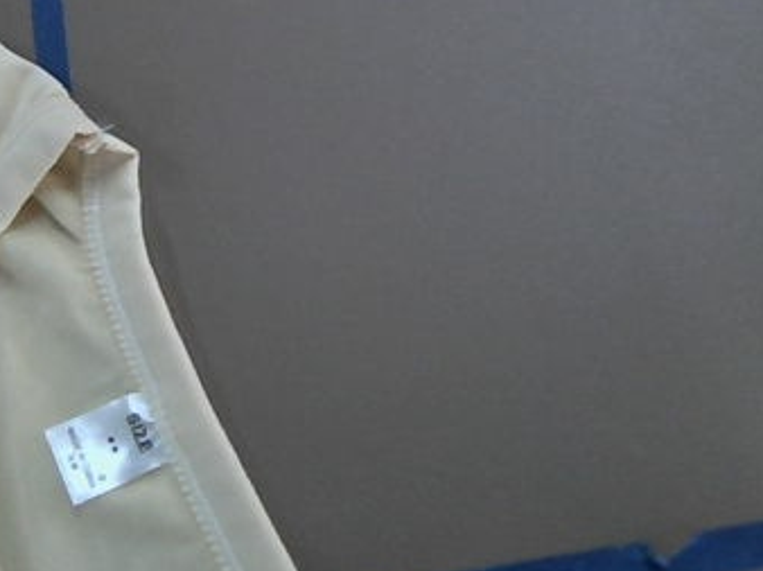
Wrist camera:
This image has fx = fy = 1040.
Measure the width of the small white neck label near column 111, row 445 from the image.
It measures about 2.7 centimetres.
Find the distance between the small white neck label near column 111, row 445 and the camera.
Its depth is about 26.6 centimetres.
